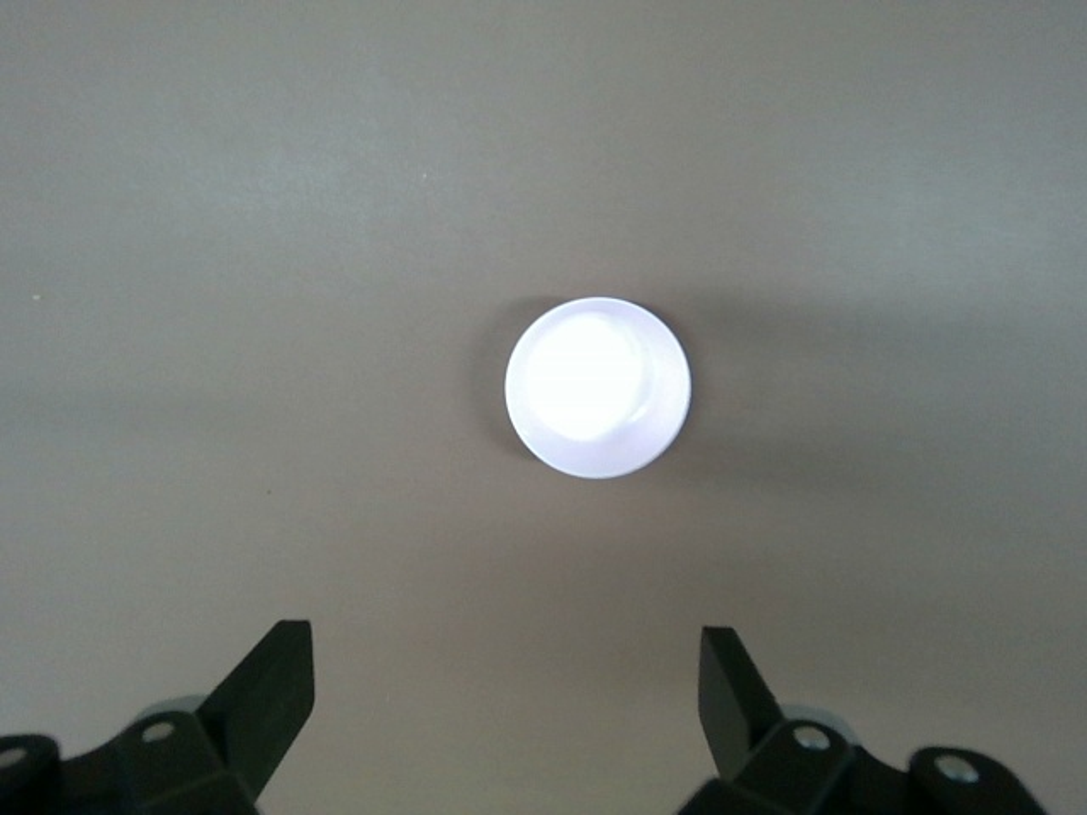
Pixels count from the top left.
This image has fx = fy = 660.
* **camera-to-white bowl at (598,374) distance:** 17.7 in
* **the white bowl at (598,374)_width:** 4.8 in
